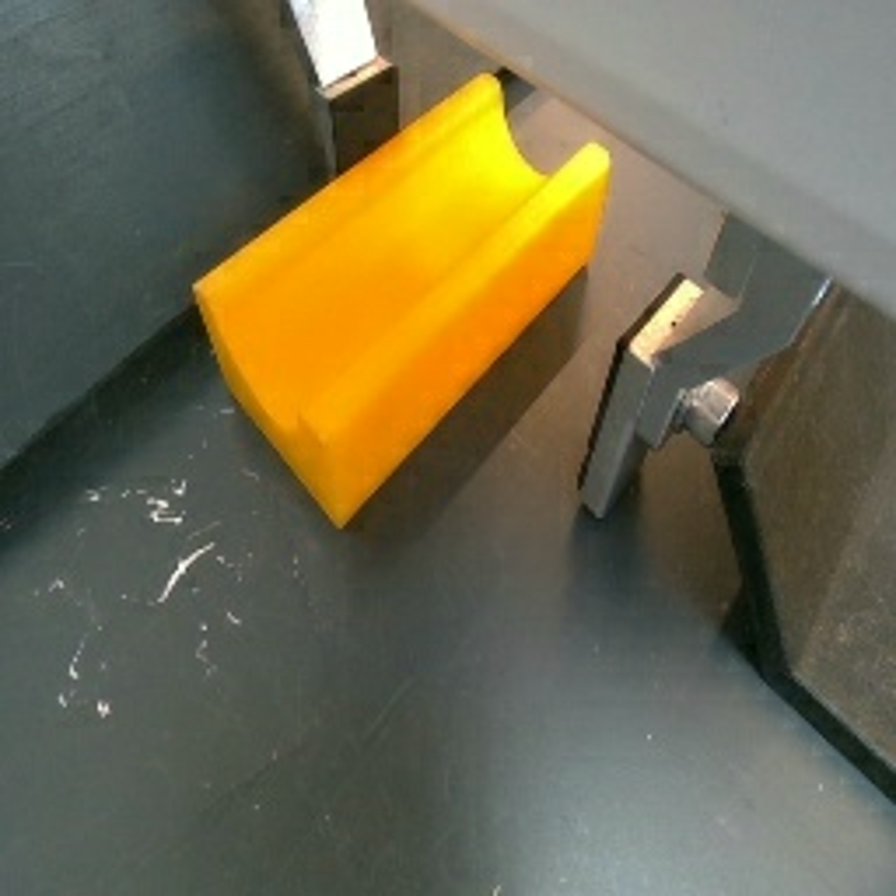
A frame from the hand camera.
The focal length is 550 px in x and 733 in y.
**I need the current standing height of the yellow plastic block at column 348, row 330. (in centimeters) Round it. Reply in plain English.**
I'd say 3 cm.

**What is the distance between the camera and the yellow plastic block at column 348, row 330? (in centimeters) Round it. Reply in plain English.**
Close to 13 cm.

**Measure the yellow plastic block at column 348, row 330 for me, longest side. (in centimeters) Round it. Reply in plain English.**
Best guess, 10 cm.

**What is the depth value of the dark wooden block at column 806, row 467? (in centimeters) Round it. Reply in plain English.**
11 cm or so.

